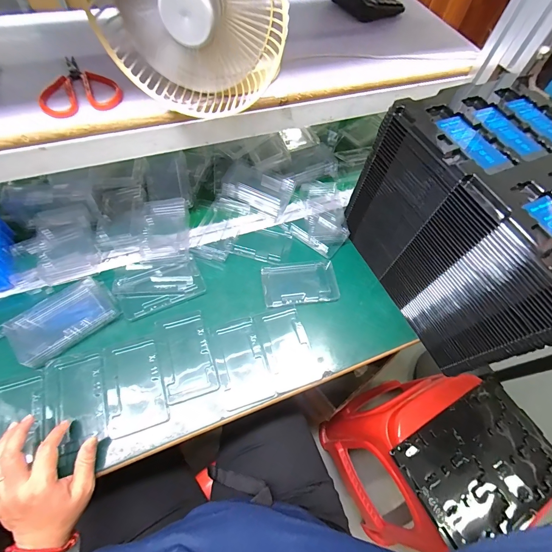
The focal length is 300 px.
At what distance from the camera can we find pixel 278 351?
47.2 centimetres

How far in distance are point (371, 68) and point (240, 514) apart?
27.36 inches

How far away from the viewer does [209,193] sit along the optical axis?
641 mm

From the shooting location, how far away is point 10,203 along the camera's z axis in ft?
1.564

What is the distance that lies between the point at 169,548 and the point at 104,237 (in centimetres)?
43.8

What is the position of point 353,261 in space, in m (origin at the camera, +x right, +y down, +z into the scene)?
(0.146, -0.028, 0.569)

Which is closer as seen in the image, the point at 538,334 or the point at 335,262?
the point at 538,334

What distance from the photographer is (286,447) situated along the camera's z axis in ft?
1.796

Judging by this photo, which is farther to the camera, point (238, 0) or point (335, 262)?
point (335, 262)

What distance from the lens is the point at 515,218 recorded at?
0.314 m

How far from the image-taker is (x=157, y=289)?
0.502m

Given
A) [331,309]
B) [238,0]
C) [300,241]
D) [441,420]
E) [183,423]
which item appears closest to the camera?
[238,0]

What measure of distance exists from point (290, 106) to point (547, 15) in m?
0.355

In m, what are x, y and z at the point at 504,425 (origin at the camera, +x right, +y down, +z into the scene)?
(0.524, 0.342, 0.691)

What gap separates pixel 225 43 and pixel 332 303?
0.392 meters

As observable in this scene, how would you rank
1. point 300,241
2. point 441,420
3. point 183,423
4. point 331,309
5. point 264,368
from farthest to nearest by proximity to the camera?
1. point 441,420
2. point 300,241
3. point 331,309
4. point 264,368
5. point 183,423

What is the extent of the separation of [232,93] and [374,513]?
1.085 metres

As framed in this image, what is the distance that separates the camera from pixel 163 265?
21.02 inches

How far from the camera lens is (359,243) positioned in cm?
58.4

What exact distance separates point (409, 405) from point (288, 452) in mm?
340

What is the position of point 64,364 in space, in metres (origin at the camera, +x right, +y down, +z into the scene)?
(-0.307, 0.129, 0.437)

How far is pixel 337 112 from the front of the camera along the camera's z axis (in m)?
0.471

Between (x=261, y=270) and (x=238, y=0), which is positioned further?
(x=261, y=270)
